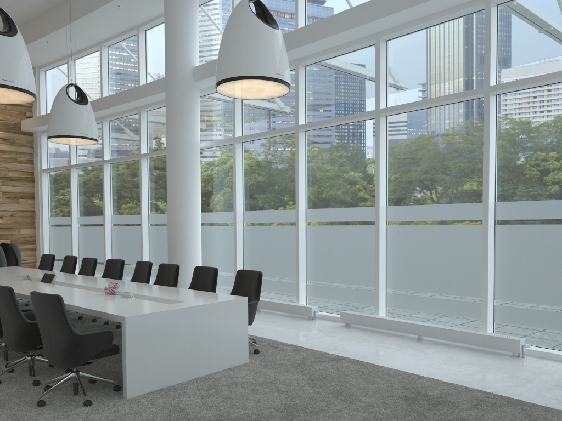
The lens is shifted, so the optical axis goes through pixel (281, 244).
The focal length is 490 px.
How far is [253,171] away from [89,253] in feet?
20.9

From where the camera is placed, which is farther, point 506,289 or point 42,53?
point 42,53

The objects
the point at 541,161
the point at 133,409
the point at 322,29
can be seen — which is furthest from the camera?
the point at 322,29

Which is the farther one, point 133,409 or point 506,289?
point 506,289

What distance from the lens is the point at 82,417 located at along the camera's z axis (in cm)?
386

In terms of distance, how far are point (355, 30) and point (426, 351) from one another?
14.8ft

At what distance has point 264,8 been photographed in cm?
561

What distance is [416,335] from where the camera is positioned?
669 cm

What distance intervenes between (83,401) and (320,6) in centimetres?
685

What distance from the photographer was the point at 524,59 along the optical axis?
18.8 ft

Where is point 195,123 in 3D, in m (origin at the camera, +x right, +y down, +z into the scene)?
(-1.65, -2.35, 9.42)

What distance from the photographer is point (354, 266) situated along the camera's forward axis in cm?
762

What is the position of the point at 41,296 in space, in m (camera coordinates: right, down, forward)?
(-1.99, 0.44, 4.05)

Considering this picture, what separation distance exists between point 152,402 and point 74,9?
10.1 metres

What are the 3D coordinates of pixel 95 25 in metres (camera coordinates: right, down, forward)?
(-4.28, -5.04, 11.20)

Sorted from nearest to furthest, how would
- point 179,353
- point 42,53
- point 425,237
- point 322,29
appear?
point 179,353, point 425,237, point 322,29, point 42,53

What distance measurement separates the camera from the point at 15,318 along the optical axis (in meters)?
4.59

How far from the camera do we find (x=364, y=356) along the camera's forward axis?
565 centimetres

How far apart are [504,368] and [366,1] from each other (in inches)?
217

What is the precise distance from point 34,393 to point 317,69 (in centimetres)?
624

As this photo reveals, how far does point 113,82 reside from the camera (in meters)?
12.2

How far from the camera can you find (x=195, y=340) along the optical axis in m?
4.81
